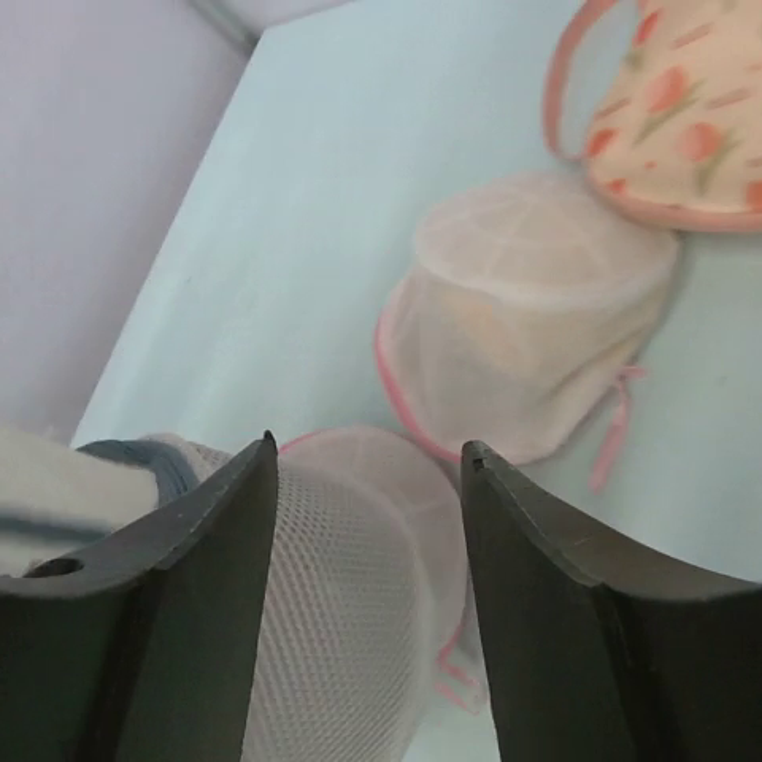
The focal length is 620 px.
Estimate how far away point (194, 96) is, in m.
0.852
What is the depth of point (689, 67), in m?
0.359
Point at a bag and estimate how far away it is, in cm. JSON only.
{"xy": [526, 305], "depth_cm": 33.6}
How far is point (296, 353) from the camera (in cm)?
56.6
